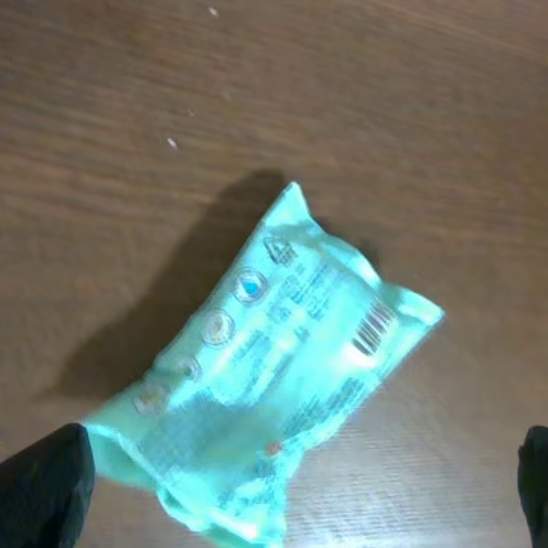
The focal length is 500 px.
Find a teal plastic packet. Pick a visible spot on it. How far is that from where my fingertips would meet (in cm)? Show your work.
Where the fingertips would meet: at (299, 453), depth ≈ 9.5 cm
Teal plastic packet: at (302, 332), depth ≈ 17.7 cm
Forward = object depth − fingertip depth = 17.7 − 9.5 = 8.2 cm
Right of the fingertips ≈ 0.1 cm
Down from the fingertips ≈ -1.3 cm
Straight-line distance = √(forward² + right² + down²) = √(8.2² + 0.1² + (-1.3)²) = 8.3 cm
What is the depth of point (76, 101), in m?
0.179
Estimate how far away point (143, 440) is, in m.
0.156
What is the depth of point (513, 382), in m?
0.262
